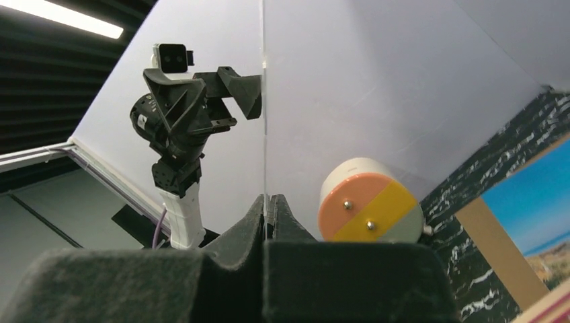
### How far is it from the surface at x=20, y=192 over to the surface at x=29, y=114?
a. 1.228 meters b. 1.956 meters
a

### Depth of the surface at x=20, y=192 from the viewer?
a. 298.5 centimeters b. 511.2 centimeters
a

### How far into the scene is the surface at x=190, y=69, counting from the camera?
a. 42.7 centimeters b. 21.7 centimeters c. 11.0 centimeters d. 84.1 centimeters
d

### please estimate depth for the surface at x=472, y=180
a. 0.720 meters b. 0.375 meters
a

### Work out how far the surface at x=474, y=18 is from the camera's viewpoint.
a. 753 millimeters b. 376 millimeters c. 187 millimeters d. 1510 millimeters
a

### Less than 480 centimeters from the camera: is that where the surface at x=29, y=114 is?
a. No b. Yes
b

